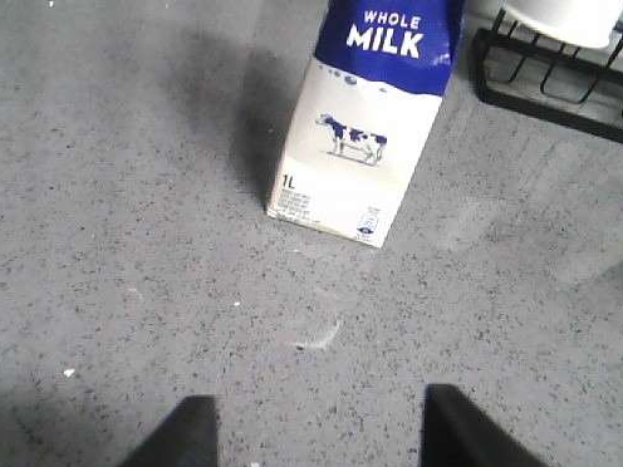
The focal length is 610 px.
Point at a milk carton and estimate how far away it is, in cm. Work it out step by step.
Location: (382, 62)
Opposite edges: (301, 88), (430, 126)
Size in the image = √((430 − 301)² + (126 − 88)²) = 134 px
Physical size ≈ 6.7 cm
Depth = focal length × physical size ÷ size in the image = 610 × 6.7 ÷ 134 = 30.5 cm
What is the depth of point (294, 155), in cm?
33.3
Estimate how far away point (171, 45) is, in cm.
46.8
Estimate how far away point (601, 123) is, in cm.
54.9
